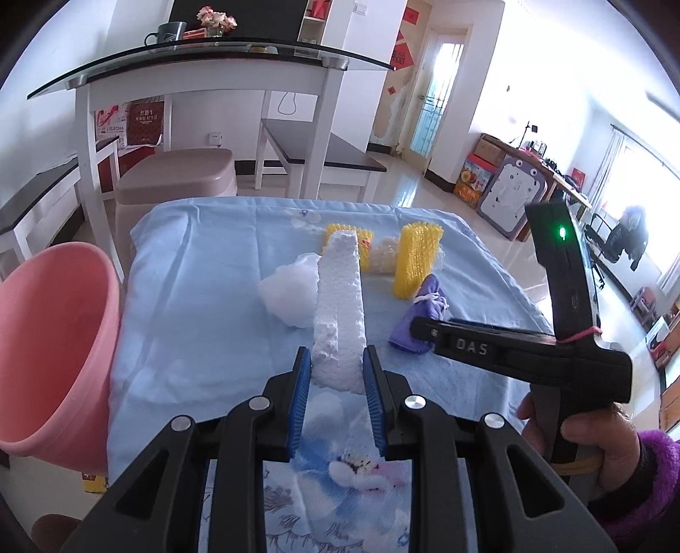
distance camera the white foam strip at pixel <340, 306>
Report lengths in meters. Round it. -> 0.15m
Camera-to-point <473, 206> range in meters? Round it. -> 2.24m
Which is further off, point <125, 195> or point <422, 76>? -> point <422, 76>
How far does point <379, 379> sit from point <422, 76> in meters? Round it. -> 3.60m
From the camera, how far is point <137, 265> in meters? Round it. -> 0.21m
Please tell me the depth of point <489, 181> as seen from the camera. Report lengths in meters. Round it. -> 2.02m
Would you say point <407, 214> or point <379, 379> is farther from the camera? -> point <407, 214>
